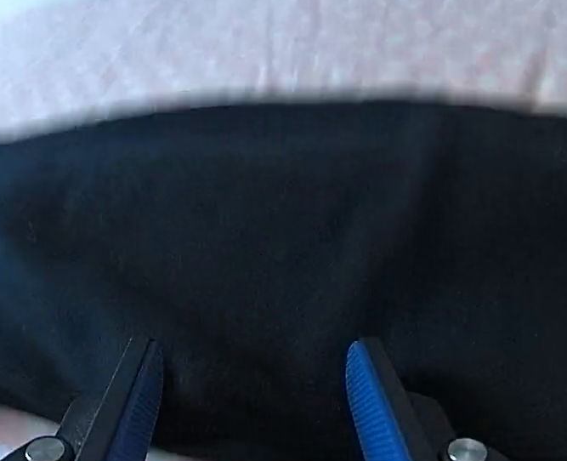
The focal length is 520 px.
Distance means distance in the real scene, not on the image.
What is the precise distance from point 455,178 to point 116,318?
0.373 feet

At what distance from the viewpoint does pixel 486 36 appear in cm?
22.7

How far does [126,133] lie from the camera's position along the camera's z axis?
209mm

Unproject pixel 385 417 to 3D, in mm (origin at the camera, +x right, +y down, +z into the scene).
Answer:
(18, 33, 87)

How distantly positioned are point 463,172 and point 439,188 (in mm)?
11

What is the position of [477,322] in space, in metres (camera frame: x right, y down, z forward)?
(0.051, 0.024, 0.130)

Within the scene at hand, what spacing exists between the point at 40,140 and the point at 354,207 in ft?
0.50

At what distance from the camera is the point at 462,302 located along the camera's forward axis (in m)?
0.14

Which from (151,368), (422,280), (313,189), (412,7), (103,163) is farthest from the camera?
(412,7)

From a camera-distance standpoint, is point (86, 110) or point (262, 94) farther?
point (86, 110)

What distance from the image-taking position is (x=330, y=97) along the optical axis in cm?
20.7

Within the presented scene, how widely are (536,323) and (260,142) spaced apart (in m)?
0.11

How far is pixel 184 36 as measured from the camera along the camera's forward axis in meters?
0.30

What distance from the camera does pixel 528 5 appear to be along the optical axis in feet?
0.79

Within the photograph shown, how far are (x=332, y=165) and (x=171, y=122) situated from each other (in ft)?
0.25

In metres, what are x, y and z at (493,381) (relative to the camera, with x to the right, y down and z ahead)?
(0.052, 0.037, 0.118)

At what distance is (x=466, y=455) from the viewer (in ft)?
0.25

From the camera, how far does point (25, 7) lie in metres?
0.46

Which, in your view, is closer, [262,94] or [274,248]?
[274,248]

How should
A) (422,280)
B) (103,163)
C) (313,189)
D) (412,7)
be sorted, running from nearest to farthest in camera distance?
(422,280) < (313,189) < (103,163) < (412,7)

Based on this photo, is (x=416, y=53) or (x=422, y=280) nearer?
(x=422, y=280)

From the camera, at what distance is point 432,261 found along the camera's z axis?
14.4cm

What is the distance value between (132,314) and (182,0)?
0.27m
